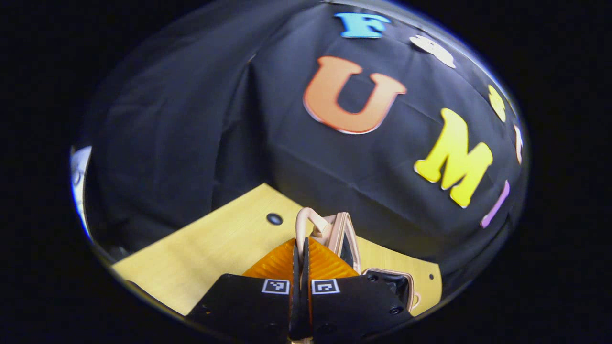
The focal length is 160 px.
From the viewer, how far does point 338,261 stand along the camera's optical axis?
92mm

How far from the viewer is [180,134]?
1.099 feet

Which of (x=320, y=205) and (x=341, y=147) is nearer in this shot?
(x=341, y=147)

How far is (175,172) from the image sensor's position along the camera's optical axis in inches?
15.13

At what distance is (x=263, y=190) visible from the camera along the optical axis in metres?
0.490

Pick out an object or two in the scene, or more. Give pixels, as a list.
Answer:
- lid handle [302,219]

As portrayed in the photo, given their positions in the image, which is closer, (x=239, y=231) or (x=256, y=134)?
(x=239, y=231)

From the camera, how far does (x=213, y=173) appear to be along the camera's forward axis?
51.3cm

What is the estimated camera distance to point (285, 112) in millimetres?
427

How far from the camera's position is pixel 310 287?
0.198 ft

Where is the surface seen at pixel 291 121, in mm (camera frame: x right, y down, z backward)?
(-41, -180, -433)

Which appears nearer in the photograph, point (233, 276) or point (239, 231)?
point (233, 276)

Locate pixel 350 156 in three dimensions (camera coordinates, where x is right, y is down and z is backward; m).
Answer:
(0.130, -0.057, -0.419)

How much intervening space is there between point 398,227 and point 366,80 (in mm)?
556

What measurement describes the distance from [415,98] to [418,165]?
235 mm

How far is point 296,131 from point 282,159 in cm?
11.3

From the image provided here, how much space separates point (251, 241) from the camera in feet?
0.970

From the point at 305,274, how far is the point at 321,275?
10 mm
